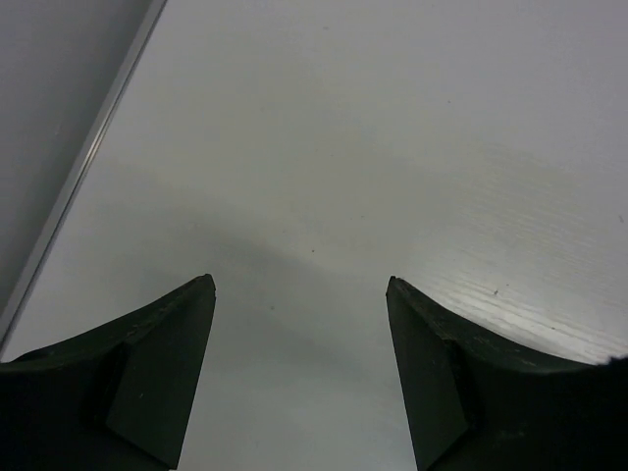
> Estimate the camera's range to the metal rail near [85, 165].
Close to 0.315 m.
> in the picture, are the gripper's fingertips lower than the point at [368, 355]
No.
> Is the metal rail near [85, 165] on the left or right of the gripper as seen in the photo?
I'm going with left.
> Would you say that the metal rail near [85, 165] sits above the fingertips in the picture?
Yes.
